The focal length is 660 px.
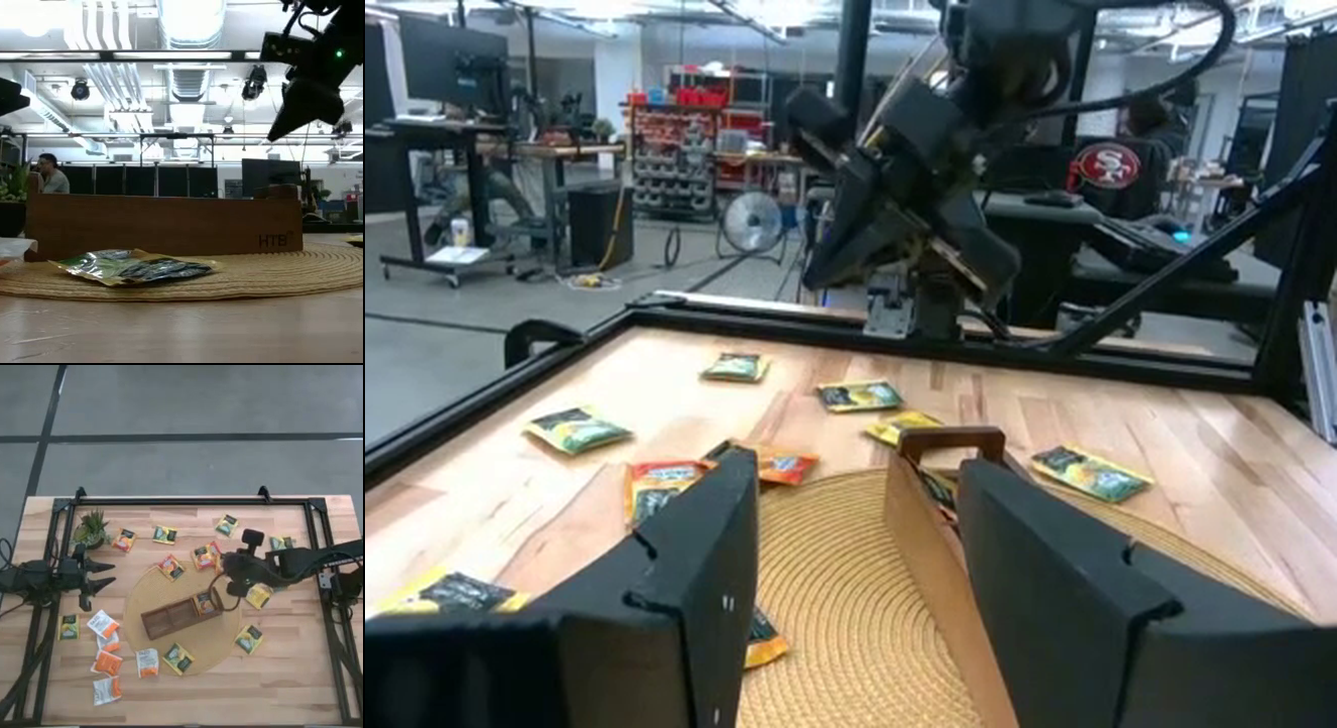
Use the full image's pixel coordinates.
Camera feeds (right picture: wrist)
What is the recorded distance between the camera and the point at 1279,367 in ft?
2.27

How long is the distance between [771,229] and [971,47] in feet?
11.82

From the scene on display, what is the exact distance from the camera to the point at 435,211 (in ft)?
11.55

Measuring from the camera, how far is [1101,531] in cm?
8.0

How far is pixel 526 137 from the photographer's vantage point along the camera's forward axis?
360.1 centimetres

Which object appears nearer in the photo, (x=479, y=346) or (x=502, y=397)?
(x=502, y=397)

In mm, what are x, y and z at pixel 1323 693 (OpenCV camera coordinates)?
(30, 21, 43)

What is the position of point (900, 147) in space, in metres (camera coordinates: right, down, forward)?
(0.027, -0.124, 0.377)

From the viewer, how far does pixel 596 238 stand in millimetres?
3563

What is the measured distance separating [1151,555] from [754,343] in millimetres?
655

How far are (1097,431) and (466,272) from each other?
141.08 inches

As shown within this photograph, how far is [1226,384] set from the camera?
0.68 metres

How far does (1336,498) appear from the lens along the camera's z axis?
0.50 m

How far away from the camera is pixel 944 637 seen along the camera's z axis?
33.2 cm

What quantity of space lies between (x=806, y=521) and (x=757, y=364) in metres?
0.26

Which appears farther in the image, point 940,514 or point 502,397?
point 502,397

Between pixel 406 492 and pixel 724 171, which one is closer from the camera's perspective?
pixel 406 492

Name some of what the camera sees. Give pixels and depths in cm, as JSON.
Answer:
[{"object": "tray", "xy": [934, 514], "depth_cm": 34.6}]
